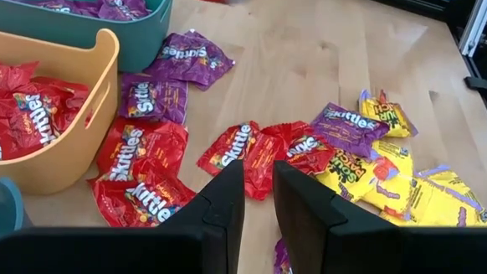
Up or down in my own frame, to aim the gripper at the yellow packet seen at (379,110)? To aim directly at the yellow packet seen at (379,110), the end effector must shift, in its own frame, down.
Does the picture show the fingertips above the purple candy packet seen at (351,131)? No.
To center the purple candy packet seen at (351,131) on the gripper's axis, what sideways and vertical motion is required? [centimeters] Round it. Go 11 centimeters right and 5 centimeters down.
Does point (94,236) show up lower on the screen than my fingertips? Yes.
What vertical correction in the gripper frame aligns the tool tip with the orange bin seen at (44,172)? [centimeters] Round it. The up/down move of the end effector in its own frame that lines it up with the orange bin seen at (44,172) is 3 centimeters down.
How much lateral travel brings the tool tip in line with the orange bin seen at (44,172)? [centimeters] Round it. Estimate: 14 centimeters left.
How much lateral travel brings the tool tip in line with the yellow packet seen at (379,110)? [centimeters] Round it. Estimate: 16 centimeters right.
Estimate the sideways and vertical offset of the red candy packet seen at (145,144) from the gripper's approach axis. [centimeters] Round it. Move the gripper 10 centimeters left and 5 centimeters down.
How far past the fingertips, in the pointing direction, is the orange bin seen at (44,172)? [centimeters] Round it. 6 centimeters ahead.
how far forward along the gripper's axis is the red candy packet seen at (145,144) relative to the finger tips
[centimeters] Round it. The red candy packet seen at (145,144): 13 centimeters.
